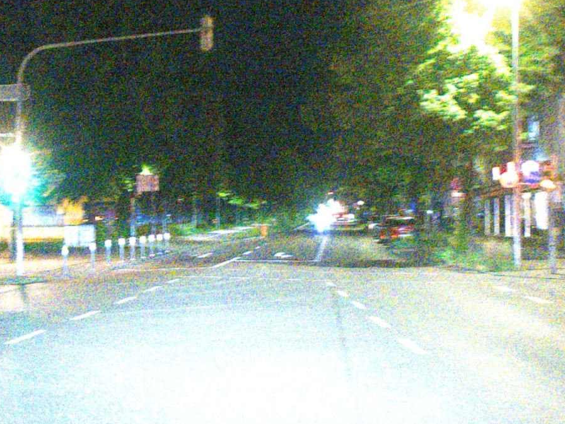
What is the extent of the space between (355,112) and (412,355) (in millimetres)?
26858

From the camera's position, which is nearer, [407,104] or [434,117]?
[434,117]

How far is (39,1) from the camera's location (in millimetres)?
53843

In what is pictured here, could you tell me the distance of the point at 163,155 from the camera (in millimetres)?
53557

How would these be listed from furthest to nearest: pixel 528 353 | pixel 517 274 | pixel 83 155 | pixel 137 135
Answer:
pixel 137 135 > pixel 83 155 > pixel 517 274 > pixel 528 353

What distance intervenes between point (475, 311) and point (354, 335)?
183 inches

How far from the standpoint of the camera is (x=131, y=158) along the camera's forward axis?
52218 millimetres

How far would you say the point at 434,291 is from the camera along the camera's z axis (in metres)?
22.9

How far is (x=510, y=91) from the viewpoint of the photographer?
107 feet

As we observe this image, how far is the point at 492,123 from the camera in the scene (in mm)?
32488

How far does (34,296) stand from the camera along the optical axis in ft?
69.1

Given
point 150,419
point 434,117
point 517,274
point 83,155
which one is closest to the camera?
point 150,419

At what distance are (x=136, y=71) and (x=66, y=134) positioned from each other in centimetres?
619

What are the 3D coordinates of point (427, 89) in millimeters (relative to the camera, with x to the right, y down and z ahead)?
(4507, -3652, 32129)

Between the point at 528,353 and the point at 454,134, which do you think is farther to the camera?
the point at 454,134

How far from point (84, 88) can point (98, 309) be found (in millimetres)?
38316

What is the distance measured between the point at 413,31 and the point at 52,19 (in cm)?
2804

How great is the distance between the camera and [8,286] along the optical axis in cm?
2454

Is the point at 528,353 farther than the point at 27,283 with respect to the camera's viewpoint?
No

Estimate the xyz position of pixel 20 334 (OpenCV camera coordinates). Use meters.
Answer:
(-3.50, 1.56, 13.42)

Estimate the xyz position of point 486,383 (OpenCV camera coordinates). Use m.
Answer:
(1.95, 1.57, 9.93)

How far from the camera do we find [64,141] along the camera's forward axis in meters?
50.3

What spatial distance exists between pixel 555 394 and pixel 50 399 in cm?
448
